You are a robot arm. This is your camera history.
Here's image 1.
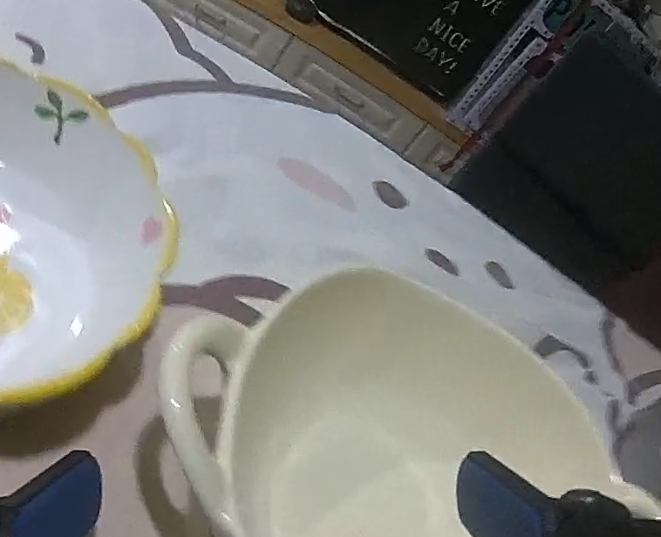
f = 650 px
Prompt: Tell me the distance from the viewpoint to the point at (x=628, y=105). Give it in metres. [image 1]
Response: 0.942 m.

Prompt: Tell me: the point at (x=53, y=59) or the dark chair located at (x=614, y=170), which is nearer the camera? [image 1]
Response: The point at (x=53, y=59).

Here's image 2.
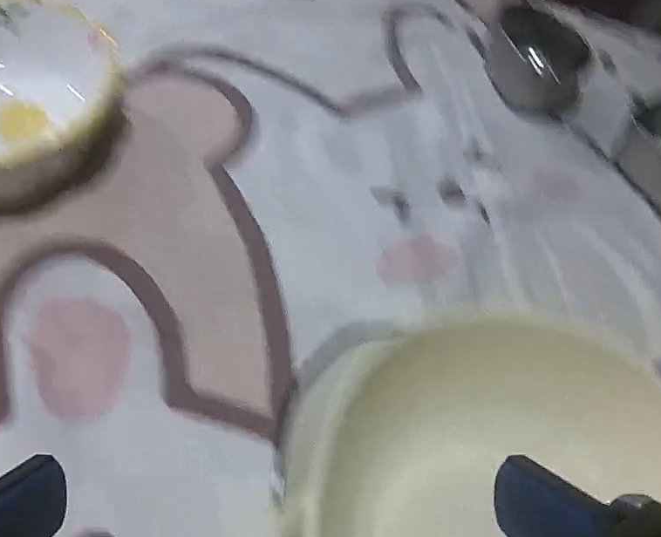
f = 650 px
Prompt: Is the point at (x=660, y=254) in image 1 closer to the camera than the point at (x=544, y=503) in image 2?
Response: No.

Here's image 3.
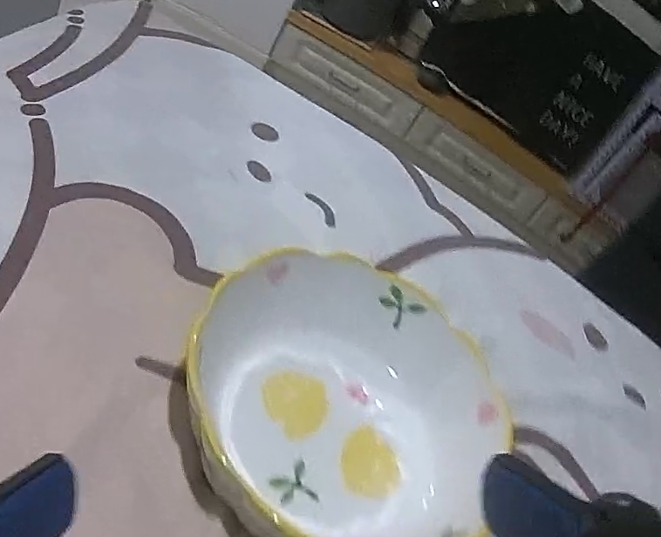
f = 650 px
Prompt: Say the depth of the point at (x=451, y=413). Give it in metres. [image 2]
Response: 0.257 m.

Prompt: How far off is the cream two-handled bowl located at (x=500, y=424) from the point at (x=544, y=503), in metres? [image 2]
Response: 0.152 m.

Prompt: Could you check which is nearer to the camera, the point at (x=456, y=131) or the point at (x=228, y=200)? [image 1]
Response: The point at (x=228, y=200).

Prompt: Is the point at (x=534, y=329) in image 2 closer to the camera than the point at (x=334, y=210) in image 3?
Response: Yes.

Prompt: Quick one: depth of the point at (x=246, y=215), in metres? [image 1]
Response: 0.317 m.

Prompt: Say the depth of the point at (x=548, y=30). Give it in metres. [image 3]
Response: 1.792 m.

